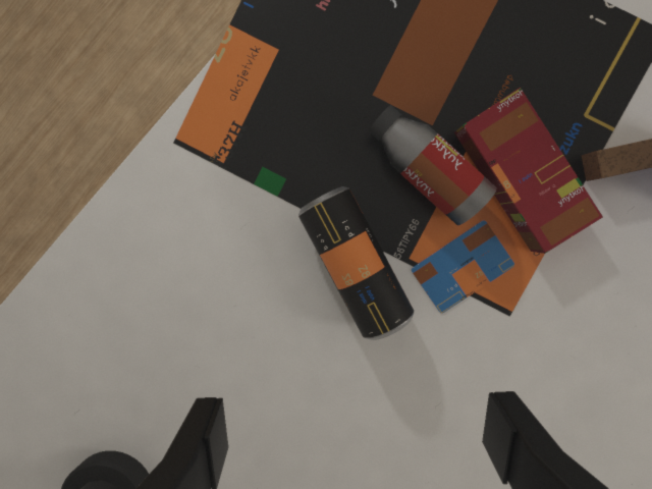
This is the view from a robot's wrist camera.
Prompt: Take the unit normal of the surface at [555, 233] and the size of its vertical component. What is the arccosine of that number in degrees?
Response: 0

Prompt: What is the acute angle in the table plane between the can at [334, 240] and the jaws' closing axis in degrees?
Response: 63

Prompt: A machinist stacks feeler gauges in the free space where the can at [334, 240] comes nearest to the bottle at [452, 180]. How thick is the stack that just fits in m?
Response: 0.04

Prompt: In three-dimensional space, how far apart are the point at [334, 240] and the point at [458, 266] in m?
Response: 0.13

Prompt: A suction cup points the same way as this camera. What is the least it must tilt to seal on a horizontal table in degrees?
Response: 4

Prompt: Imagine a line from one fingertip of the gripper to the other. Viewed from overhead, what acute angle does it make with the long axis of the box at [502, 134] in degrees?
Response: 58

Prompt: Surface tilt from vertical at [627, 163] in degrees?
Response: 90

